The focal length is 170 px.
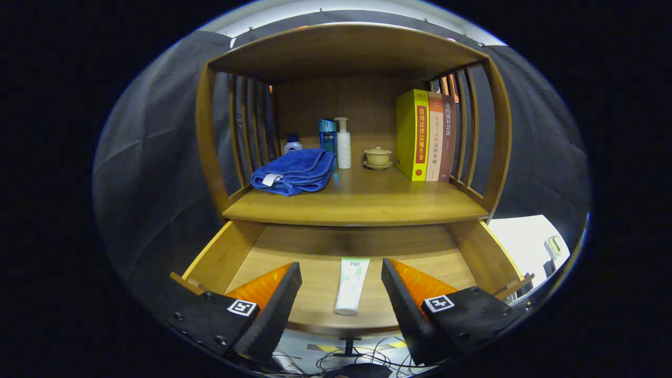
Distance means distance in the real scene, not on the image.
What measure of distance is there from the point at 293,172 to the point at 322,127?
20.7cm

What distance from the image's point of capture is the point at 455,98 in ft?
1.044

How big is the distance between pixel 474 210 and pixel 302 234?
401 mm

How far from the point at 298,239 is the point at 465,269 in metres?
0.404

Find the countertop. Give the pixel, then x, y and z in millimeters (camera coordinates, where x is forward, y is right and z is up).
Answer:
(367, 202), at (323, 51, -14)

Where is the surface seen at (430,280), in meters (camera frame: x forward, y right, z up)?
(0.094, 0.062, -0.067)

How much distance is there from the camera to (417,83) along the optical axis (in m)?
0.424

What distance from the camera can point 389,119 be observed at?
503 millimetres

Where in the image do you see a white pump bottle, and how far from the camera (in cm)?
(343,143), 50.8 cm

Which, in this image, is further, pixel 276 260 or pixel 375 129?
pixel 375 129

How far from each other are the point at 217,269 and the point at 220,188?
0.617 feet

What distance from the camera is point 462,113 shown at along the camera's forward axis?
0.286 metres

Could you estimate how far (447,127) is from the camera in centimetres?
34.1

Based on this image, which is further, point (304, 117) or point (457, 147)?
point (304, 117)

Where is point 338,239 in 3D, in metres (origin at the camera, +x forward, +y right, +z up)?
(0.401, -0.007, -0.120)

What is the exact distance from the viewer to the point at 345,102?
486mm

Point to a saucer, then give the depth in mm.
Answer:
(378, 167), 503 mm

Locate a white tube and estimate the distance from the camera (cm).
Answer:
(352, 286), 26.5 cm

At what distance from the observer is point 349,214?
0.284m

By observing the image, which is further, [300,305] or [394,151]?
[394,151]

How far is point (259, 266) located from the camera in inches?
12.58

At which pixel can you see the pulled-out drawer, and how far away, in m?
(226, 254), 0.272 m

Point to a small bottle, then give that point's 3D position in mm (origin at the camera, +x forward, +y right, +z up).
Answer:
(292, 143), at (523, -158, 197)
